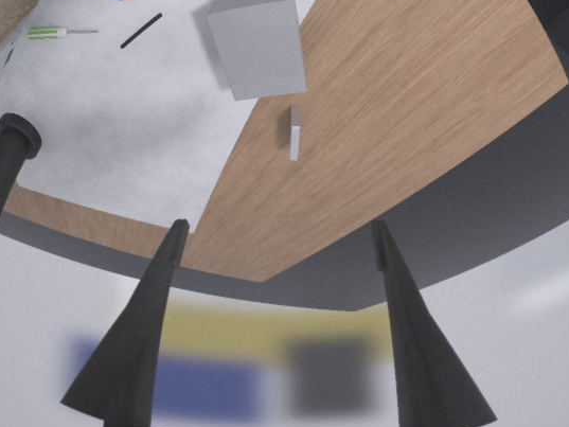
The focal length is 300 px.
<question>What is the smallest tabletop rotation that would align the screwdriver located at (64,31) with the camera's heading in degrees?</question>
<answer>approx. 78°</answer>
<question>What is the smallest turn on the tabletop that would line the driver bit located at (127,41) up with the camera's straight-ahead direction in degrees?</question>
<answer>approx. 61°</answer>
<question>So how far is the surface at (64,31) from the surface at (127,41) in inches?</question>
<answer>approx. 3.0 in</answer>
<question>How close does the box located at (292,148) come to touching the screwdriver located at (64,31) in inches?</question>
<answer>approx. 9.0 in</answer>
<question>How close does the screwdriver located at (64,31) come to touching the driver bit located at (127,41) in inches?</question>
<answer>approx. 1.1 in</answer>
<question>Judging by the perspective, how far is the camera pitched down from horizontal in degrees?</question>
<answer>approx. 30°</answer>
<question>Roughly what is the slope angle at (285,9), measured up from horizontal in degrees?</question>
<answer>approx. 0°</answer>
